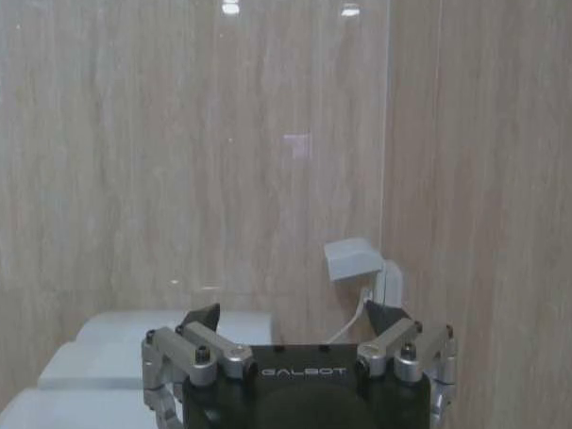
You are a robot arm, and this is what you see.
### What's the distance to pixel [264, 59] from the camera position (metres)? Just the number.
0.737

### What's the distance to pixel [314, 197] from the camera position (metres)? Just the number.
0.770

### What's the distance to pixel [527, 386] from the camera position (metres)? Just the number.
0.308

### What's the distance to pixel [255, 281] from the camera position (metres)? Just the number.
0.791

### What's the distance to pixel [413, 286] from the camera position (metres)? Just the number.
0.576

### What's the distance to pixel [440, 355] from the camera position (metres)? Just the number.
0.162

